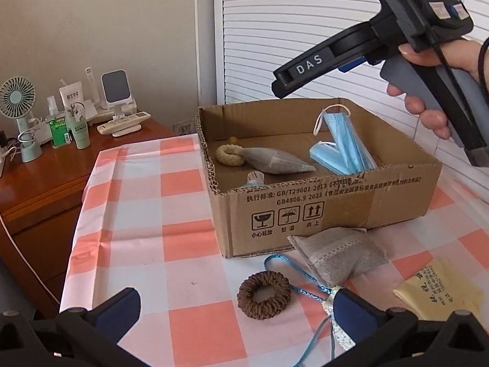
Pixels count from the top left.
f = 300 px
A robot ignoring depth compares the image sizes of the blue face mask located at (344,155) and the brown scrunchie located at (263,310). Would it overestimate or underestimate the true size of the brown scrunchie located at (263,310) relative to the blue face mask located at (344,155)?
overestimate
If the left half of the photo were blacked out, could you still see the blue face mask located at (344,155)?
yes
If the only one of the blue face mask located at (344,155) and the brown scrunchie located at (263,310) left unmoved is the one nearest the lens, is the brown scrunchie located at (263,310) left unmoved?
yes
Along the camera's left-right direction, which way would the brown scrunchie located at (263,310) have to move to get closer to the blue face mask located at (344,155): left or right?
right
